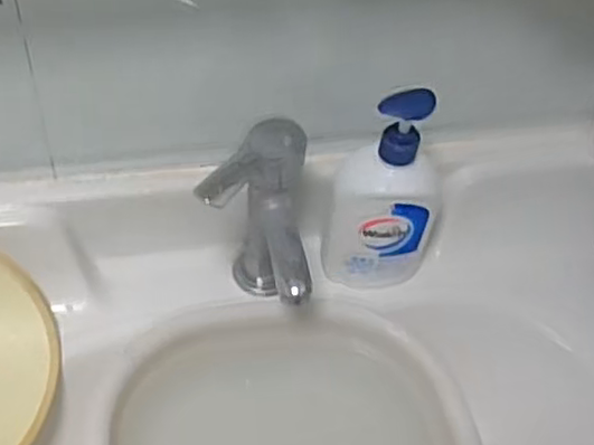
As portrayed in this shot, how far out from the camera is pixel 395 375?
0.639 m

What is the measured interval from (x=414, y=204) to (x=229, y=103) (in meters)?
0.173

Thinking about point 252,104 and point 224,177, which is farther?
point 252,104

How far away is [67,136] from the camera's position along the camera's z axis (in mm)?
615

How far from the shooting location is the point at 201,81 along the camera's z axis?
2.057 feet

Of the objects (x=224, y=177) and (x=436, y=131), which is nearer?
(x=224, y=177)

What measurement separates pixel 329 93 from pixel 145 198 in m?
0.189

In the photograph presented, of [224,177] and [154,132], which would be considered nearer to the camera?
[224,177]

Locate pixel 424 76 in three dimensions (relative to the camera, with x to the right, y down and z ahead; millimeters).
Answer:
(105, -120, 661)

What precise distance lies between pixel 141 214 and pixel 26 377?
18.1 cm

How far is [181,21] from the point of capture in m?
0.602

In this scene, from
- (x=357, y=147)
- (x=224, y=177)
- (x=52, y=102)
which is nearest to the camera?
(x=224, y=177)

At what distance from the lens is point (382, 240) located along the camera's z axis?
2.137ft

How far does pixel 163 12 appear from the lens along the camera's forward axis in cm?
59.4

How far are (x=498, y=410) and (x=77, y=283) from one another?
40.1 centimetres

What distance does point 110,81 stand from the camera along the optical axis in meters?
0.606

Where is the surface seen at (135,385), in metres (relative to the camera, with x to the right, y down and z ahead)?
(-0.134, 0.135, 0.603)

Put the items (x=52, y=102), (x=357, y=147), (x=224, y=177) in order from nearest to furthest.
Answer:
(x=224, y=177), (x=52, y=102), (x=357, y=147)

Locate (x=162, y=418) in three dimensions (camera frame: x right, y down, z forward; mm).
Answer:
(-113, 165, 610)

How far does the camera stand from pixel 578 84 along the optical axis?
0.700 m

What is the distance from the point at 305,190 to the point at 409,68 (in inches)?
5.41

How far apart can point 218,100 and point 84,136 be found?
0.376 feet

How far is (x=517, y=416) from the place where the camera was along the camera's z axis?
0.680 metres
